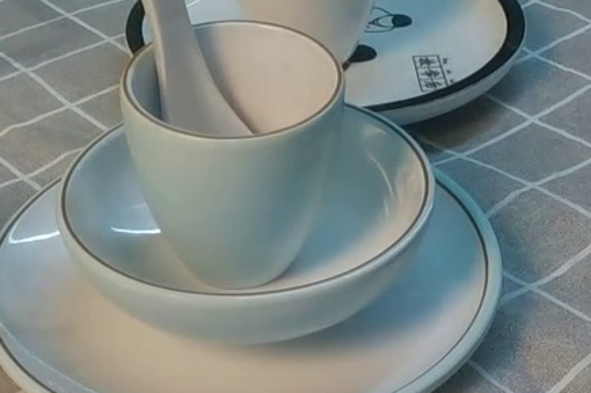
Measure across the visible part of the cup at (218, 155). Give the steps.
Actual size ≈ 6.5 cm
Opposite edges: (132, 155), (334, 155)
Apparent size = 334 − 132 = 202 px
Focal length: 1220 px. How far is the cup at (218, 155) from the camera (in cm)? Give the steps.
Distance from the camera = focal length × actual size ÷ apparent size = 1220 × 6.5 ÷ 202 = 39.3 cm
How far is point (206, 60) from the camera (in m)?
0.427
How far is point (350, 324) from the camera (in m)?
0.416
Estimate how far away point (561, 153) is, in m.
0.520
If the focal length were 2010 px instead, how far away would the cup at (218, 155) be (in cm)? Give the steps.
Distance from the camera = focal length × actual size ÷ apparent size = 2010 × 6.5 ÷ 202 = 64.7 cm
